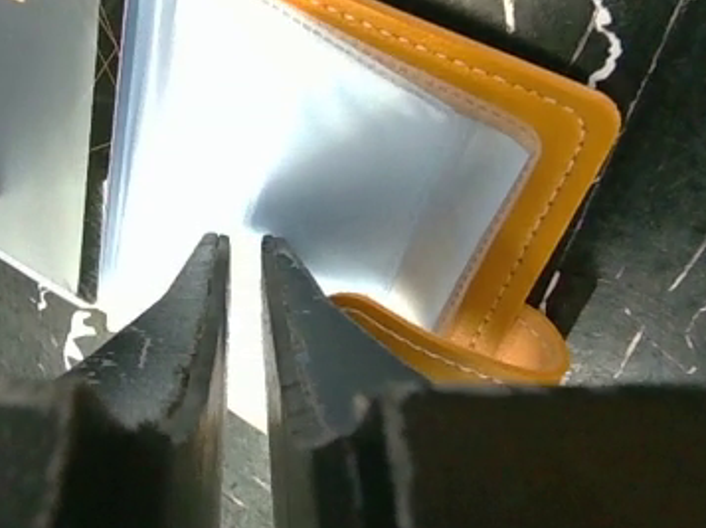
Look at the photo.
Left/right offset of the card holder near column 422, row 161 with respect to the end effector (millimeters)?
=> Right: 28 mm.
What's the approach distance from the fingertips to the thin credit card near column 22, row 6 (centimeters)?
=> 3.7 cm.
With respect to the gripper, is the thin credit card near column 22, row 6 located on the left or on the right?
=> Left.
